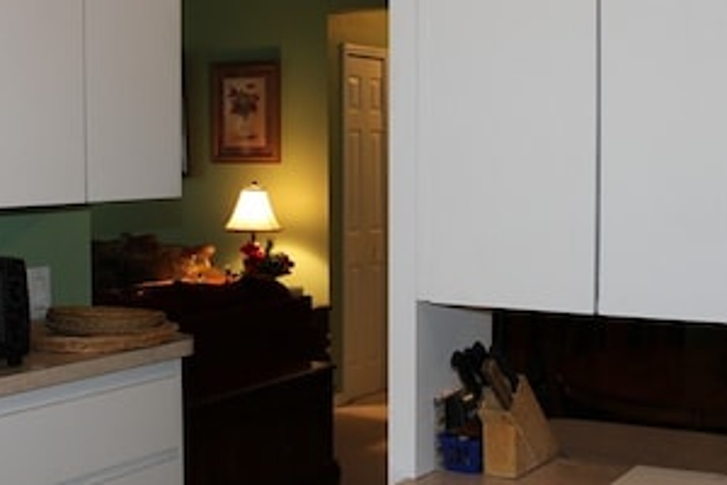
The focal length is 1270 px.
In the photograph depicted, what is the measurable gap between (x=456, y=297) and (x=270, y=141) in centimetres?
564

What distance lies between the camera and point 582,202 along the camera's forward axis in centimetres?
199

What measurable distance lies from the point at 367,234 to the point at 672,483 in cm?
573

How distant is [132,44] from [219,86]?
4817 mm

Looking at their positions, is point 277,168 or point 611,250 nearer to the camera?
point 611,250

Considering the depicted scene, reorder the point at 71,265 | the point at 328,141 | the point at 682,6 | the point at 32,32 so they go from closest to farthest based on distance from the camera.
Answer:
the point at 682,6, the point at 32,32, the point at 71,265, the point at 328,141

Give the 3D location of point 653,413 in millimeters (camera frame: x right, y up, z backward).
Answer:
(848, -500, -3797)

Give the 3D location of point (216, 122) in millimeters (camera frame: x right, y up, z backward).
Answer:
(-914, 748, -7863)

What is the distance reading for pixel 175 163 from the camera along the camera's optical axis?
3260 millimetres

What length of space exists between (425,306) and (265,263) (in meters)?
3.82

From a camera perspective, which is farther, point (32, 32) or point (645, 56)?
point (32, 32)

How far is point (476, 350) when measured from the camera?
225cm

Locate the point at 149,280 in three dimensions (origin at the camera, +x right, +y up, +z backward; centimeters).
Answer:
(-109, -19, -642)

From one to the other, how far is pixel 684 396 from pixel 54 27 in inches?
81.4

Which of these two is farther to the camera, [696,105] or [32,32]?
[32,32]

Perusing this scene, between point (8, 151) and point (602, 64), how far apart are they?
141cm

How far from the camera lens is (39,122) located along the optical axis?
285cm

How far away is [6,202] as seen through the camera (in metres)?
2.78

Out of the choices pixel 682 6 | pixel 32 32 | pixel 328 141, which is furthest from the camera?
pixel 328 141

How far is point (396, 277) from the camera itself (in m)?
2.15

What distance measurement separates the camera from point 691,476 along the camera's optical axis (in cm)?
220

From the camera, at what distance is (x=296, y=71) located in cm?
759

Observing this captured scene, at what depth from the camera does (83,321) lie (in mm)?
3001
